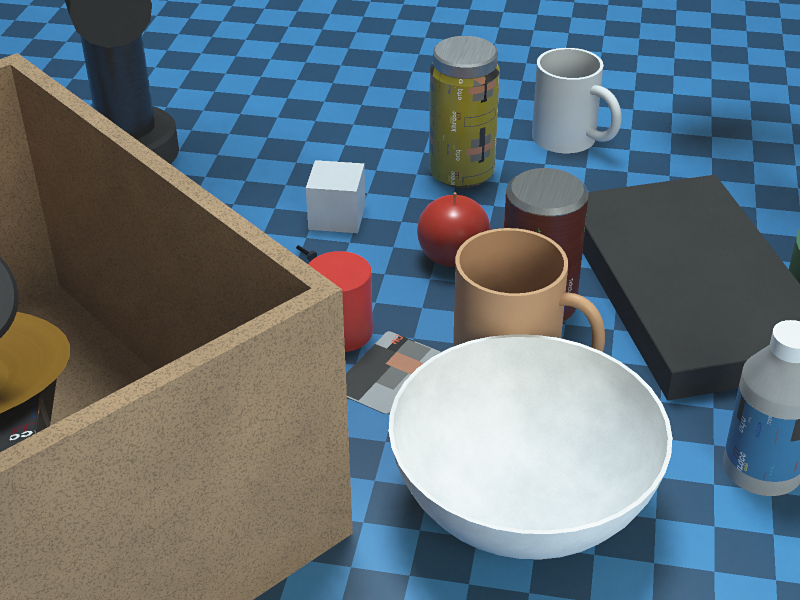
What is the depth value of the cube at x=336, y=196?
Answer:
Depth: 1.157 meters.
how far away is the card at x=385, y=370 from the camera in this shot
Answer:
Maybe 1.031 meters.
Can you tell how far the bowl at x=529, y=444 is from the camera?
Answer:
Close to 0.955 meters.
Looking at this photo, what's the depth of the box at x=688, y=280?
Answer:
About 1.072 meters from the camera.
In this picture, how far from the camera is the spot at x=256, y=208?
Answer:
Depth: 1.213 meters.
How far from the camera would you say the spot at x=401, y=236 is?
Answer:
That's 1.176 meters.
